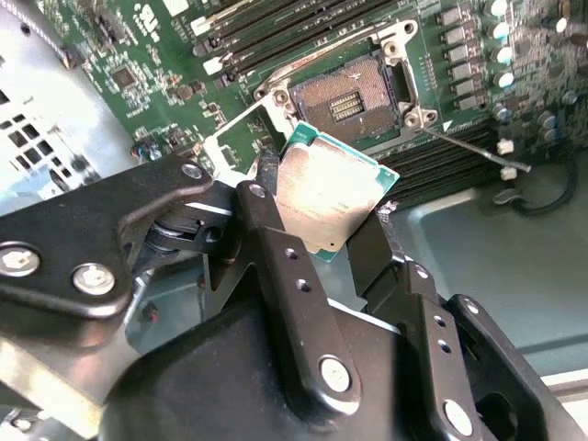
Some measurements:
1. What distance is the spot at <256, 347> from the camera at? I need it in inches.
I'd say 2.6 inches.
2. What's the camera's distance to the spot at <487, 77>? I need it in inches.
Close to 8.6 inches.
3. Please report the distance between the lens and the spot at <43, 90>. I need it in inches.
Estimated at 9.8 inches.
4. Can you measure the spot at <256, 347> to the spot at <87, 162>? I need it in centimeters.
Around 27.0 centimeters, point to point.
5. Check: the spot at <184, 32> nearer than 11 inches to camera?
Yes
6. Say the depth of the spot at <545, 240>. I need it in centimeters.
About 20.8 centimeters.
